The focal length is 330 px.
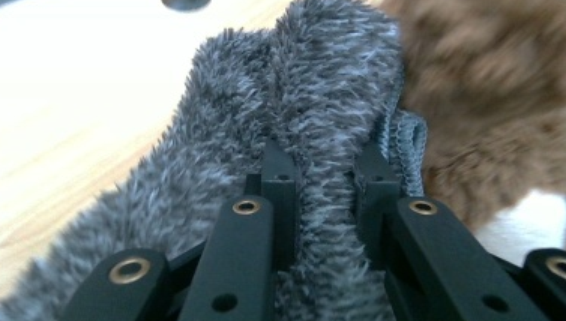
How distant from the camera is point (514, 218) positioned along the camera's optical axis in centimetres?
13.5

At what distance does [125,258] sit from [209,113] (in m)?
0.07

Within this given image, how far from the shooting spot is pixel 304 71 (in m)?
0.10

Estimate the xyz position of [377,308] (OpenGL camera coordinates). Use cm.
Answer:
(2.3, -3.6, -7.8)

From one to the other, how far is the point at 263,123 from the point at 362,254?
0.173 ft

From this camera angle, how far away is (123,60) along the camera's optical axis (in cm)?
28.4

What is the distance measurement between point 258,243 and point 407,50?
0.263 feet

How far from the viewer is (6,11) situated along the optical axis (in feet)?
1.00

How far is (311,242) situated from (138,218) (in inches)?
2.20

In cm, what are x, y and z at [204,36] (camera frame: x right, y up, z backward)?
(-7.2, 11.4, -30.4)

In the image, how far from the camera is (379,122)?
0.11 meters

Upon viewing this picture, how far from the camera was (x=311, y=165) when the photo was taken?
92 millimetres

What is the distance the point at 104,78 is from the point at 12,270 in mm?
154

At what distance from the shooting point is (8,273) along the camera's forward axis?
198 mm

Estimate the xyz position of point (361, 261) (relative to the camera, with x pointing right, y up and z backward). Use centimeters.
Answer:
(2.0, -2.6, -8.2)

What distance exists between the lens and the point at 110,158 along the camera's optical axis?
239mm

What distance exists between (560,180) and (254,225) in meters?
0.14

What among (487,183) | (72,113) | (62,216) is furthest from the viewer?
(72,113)

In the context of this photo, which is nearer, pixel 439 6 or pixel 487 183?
pixel 439 6

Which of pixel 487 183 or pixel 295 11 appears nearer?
pixel 295 11

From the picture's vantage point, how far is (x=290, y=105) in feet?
0.32

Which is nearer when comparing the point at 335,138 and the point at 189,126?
the point at 335,138

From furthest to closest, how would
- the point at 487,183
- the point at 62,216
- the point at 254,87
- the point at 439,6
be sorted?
the point at 62,216 > the point at 487,183 > the point at 254,87 > the point at 439,6
